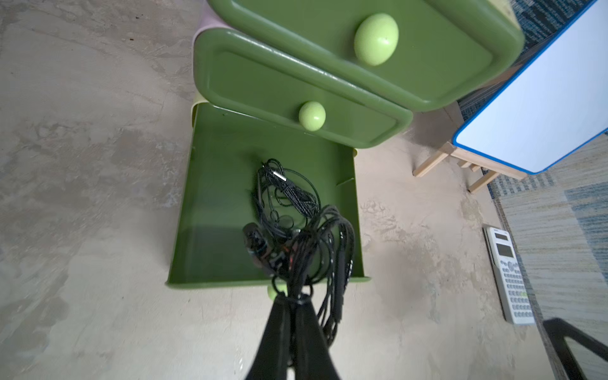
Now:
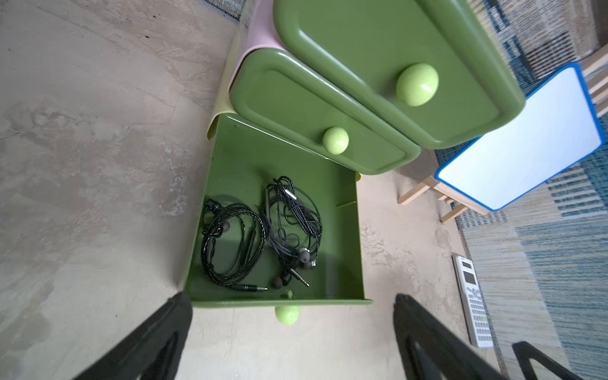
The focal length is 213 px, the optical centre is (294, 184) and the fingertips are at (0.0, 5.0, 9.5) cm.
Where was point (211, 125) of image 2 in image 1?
[192, 117]
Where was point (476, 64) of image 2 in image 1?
[444, 1]
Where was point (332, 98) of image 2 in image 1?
[294, 70]
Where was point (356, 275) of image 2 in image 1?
[355, 253]
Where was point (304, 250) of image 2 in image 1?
[297, 231]
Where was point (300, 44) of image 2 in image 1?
[239, 18]
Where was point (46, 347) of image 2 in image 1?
[66, 324]
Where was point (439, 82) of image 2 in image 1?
[399, 31]
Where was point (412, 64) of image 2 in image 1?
[367, 16]
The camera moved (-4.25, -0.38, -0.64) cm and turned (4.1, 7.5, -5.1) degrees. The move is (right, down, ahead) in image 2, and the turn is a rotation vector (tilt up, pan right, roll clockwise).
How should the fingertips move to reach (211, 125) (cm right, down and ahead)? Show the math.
Same point in image 1: (192, 117)
Lens distortion: small
With the camera's turn undone = (192, 117) rotated by (-4.1, -7.5, 5.1) degrees = (164, 119)
Disparity in x = 164 − 211 = -47 px
Pixels from centre = 164 − 294 = -130 px
Depth = (focal length × move right − pixels from centre × move ahead) ÷ disparity = (213 × (-4.25) − (-130) × (-0.64)) ÷ (-47) = (-905.25 − 83.2) ÷ (-47) = -988.45 ÷ (-47) = 21.0 cm
Right of the camera ≈ -8.1 cm
Down from the camera ≈ -5.4 cm
Offset = (right, down, depth) − fingertips = (-8.1, -5.4, 21.0) − (0.0, 5.0, 9.5) = (-8.1, -10.4, 11.5) cm
Between the fingers? no
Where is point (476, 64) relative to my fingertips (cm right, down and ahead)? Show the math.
Same point in image 1: (444, 1)
Lens distortion: small
With the camera's turn undone = (444, 1) rotated by (-4.1, -7.5, 5.1) degrees = (412, 50)
Disparity in x = 412 − 476 = -64 px
Pixels from centre = 412 − 294 = 118 px
Depth = (focal length × move right − pixels from centre × move ahead) ÷ disparity = (213 × (-4.25) − 118 × (-0.64)) ÷ (-64) = (-905.25 − (-75.52)) ÷ (-64) = -829.73 ÷ (-64) = 13.0 cm
Right of the camera ≈ 11.2 cm
Down from the camera ≈ -6.9 cm
Offset = (right, down, depth) − fingertips = (11.2, -6.9, 13.0) − (0.0, 5.0, 9.5) = (11.2, -11.9, 3.5) cm
Between the fingers? no
